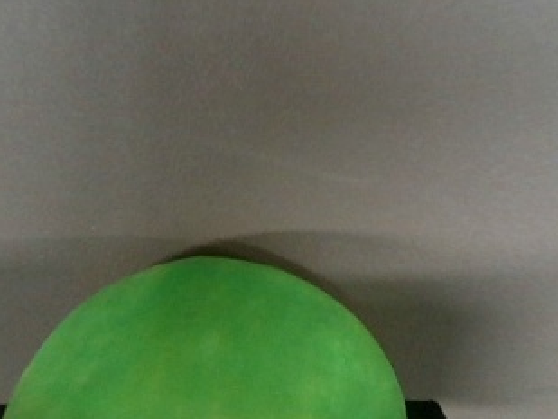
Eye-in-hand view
Is the spot at pixel column 172, row 219 in front of the spot at pixel column 197, row 9, as seen from the camera?
Nope
What's the range from the camera to the spot at pixel column 212, row 55? (in centimetres) Roughly is fine.
13
How much distance separates the camera from the spot at pixel column 269, row 392? (in centimetres) Roughly is fine.
11
Find the distance between the spot at pixel column 421, row 71 and the camera. (in centimetres) Roughly is fine.
13
quick q: the spot at pixel column 499, row 62 under 20 centimeters from the cam?
Yep
Work out how far the spot at pixel column 197, row 9 is from the spot at pixel column 172, row 219. (in centimetres) Roughly is fine.
4
Check whether the distance from the camera to the spot at pixel column 139, row 58 is below 7 centimeters.
Nope
